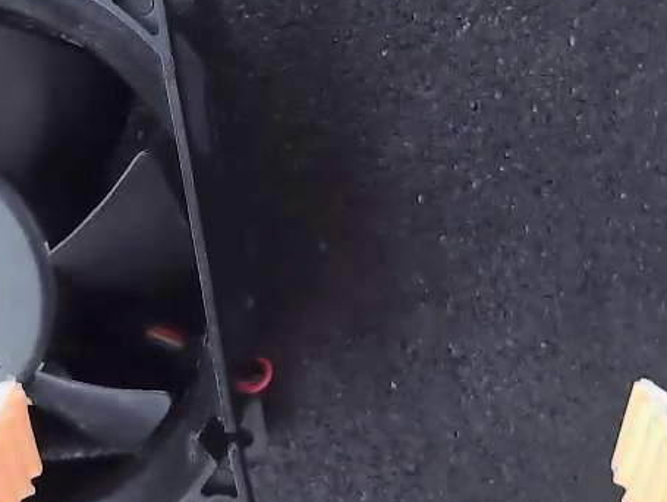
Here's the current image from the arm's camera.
Depth of the cooling fan at (0, 250) from the viewer?
0.114 m.

depth from camera for the surface at (232, 112)
0.142 m.

For the surface at (612, 442) and the surface at (208, 301), whose distance to the camera is larger?
The surface at (612, 442).

Range to the surface at (119, 254)?
0.119 m.

Estimate the distance from the camera to the surface at (207, 131).
0.127 m.

